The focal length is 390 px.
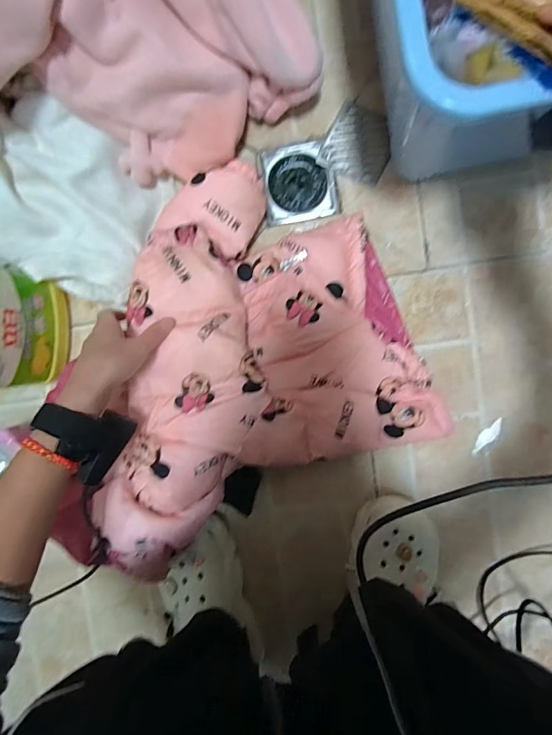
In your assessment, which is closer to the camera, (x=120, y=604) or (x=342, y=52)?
(x=342, y=52)

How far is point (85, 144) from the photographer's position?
46.5cm

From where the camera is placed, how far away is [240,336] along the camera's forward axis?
46.2 cm

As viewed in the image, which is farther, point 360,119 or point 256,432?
point 360,119

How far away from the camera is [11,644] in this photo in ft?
0.912

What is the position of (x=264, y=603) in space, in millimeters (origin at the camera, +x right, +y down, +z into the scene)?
(-16, 339, 562)

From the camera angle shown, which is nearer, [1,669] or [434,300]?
[1,669]

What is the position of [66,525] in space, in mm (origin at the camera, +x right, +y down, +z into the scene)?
(-246, 185, 459)

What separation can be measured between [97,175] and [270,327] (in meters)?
0.282

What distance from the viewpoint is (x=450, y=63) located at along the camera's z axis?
1.309 feet

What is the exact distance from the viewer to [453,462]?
53.5cm

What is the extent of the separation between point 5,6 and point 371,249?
0.438 meters

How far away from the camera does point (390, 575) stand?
475 millimetres

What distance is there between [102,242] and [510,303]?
0.534m

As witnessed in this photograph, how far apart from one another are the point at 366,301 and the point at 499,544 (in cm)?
37.9

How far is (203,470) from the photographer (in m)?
0.442

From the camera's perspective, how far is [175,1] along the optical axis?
1.487 ft

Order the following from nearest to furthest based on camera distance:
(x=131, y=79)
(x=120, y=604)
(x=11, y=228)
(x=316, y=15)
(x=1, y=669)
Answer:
(x=1, y=669)
(x=131, y=79)
(x=11, y=228)
(x=316, y=15)
(x=120, y=604)

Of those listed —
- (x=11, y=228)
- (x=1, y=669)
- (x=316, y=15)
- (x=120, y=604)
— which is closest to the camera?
(x=1, y=669)

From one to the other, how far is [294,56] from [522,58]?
0.265 meters

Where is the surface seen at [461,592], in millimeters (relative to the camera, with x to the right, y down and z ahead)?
(257, 312, 542)

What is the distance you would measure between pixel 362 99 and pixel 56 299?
1.607 ft

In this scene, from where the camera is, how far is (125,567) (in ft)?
1.437
